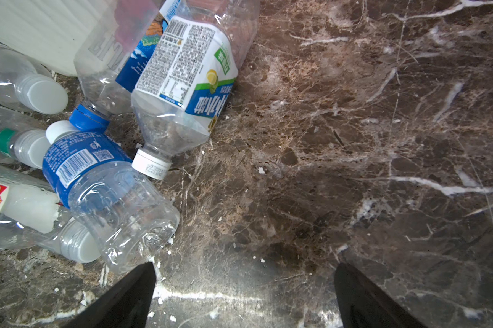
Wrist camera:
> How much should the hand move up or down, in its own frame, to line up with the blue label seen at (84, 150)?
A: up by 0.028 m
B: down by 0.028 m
A
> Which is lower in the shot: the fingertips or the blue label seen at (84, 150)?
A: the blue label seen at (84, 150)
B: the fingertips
B
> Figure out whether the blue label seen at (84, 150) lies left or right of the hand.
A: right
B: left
B
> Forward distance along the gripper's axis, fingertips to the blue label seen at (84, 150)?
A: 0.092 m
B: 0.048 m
A
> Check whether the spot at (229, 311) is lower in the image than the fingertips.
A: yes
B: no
A
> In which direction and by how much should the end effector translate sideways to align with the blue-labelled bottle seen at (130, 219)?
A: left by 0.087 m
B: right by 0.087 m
A
